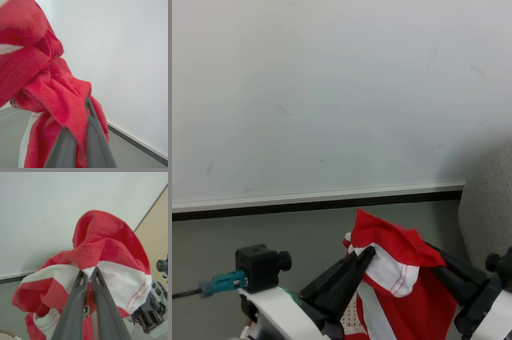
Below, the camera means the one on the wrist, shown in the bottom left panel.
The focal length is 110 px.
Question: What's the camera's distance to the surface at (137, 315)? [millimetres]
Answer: About 160 millimetres from the camera.

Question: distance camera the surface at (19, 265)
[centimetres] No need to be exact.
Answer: The depth is 67 centimetres.

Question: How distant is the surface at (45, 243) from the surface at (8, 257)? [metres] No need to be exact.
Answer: Roughly 0.21 metres in a straight line.

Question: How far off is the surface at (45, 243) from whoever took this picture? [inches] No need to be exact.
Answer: I'd estimate 28 inches.

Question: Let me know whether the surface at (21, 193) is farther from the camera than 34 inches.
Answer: No.

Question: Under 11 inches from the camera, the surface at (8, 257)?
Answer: No.

